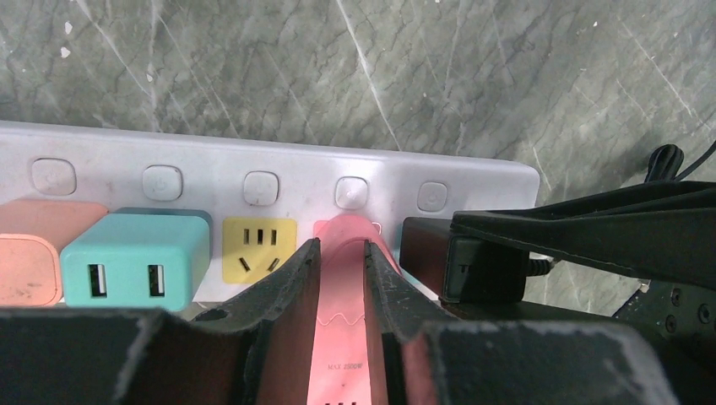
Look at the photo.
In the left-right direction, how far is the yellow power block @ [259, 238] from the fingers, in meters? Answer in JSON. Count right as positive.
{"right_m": -0.040}
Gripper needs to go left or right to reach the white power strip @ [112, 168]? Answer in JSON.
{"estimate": "left"}
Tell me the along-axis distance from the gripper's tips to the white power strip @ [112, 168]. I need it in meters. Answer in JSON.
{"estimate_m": 0.026}
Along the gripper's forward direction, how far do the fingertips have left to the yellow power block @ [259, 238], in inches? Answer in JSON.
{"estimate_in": 0.6}
